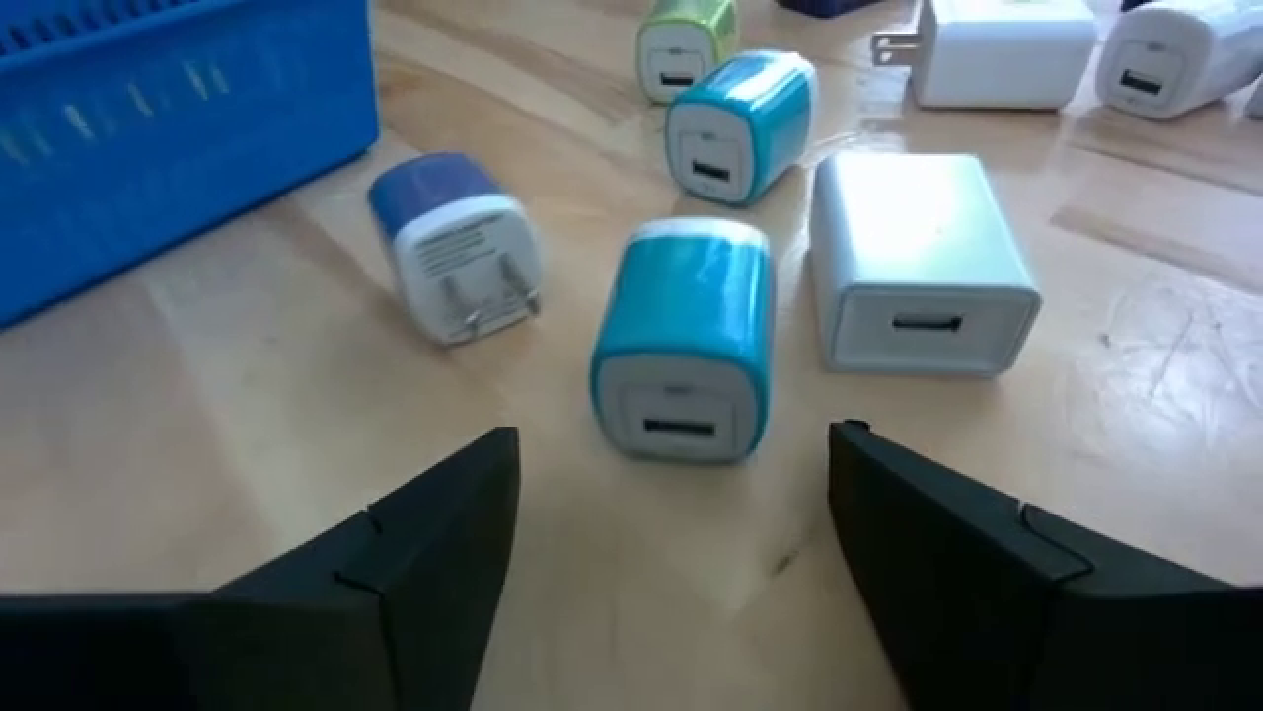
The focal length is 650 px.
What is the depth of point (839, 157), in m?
0.143
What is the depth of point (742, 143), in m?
0.161
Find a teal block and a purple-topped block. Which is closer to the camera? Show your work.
Teal block: at (679, 338), depth ≈ 9.8 cm
Purple-topped block: at (454, 236), depth ≈ 12.8 cm
Depths: 9.8 < 12.8
Closer: teal block
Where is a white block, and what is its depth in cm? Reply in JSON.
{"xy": [918, 257], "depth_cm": 11.7}
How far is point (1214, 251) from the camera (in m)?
0.147
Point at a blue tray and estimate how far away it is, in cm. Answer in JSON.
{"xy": [178, 119], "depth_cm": 16.6}
